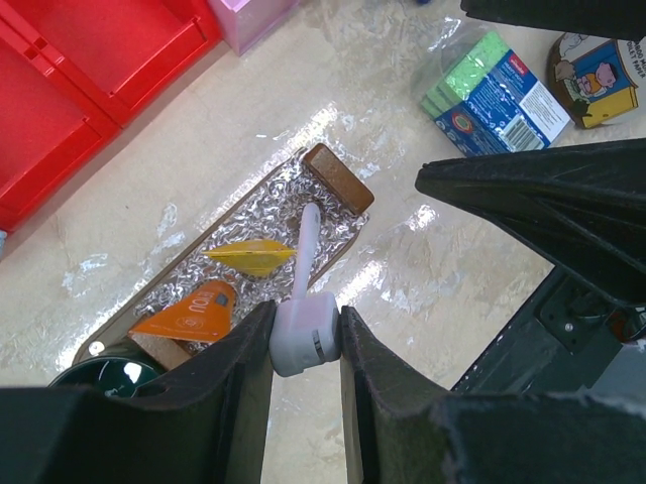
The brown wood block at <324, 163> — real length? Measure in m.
I'd put the brown wood block at <324, 163> at 0.058 meters.
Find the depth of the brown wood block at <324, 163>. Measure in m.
Roughly 0.285 meters from the viewpoint.
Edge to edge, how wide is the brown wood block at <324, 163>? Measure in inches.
Somewhere near 0.8 inches.
